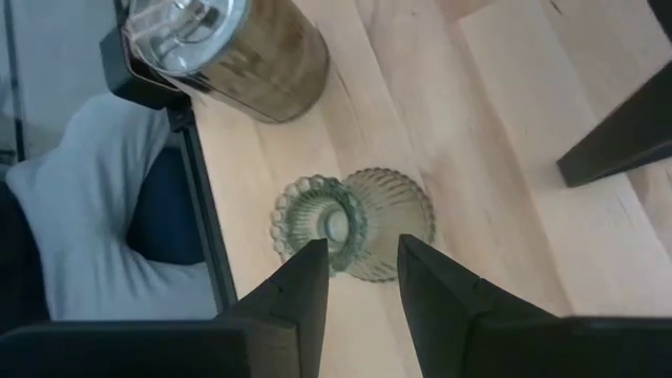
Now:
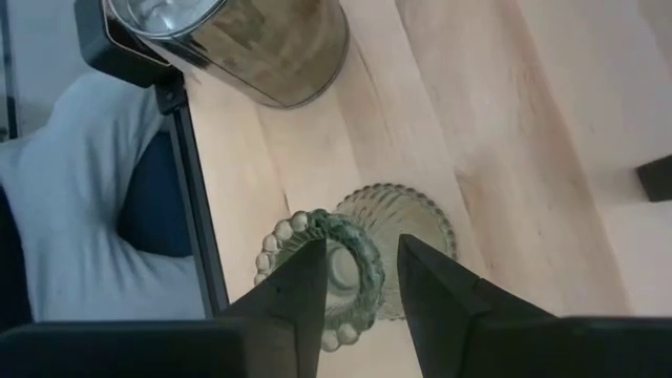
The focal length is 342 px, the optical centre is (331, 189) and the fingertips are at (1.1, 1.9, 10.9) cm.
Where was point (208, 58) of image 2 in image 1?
[213, 87]
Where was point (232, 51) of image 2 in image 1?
[233, 81]
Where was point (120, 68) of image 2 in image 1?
[137, 95]
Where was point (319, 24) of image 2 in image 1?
[302, 56]
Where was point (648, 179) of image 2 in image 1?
[564, 169]
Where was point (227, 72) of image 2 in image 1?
[229, 97]
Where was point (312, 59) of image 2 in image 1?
[298, 83]
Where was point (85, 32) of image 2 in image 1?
[109, 66]
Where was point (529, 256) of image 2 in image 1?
[481, 239]
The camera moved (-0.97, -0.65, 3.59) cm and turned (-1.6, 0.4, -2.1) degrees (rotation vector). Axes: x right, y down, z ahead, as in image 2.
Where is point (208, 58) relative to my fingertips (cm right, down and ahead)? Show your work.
In image 1: (213, 87)
Lens distortion: small
With the camera's turn undone = (213, 87) rotated by (1.6, -0.4, 2.1) degrees = (213, 72)
Parallax in y = 72 − 58 = 14 px
Pixels from centre = 72 − 189 = -117 px
Depth = (focal length × move down − pixels from centre × move ahead) ÷ parallax = (342 × (-0.65) − (-117) × 3.59) ÷ 14 = (-222.3 − (-420.03)) ÷ 14 = 197.73 ÷ 14 = 14.1 cm
Right of the camera = (x − centre x) × depth ÷ focal length = (208 − 331) × 14.1 ÷ 342 = -5.1 cm
Down from the camera = (y − centre y) × depth ÷ focal length = (58 − 189) × 14.1 ÷ 342 = -5.4 cm
From the fingertips = (right, down, depth) − fingertips = (-5.1, -5.4, 14.1) − (1.1, 1.9, 10.9) = (-6.2, -7.3, 3.2) cm
Between the fingers? no
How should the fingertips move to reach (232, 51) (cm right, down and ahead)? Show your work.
In image 1: (233, 81)
Lens distortion: small, but there's too little parallax to triangulate reliably
Depth ≈ 13.9 cm
Right of the camera = (x − centre x) × depth ÷ focal length = (232 − 331) × 13.9 ÷ 342 = -4.0 cm
Down from the camera = (y − centre y) × depth ÷ focal length = (51 − 189) × 13.9 ÷ 342 = -5.6 cm
From the fingertips = (right, down, depth) − fingertips = (-4.0, -5.6, 13.9) − (1.1, 1.9, 10.9) = (-5.1, -7.5, 3.0) cm
Between the fingers? no
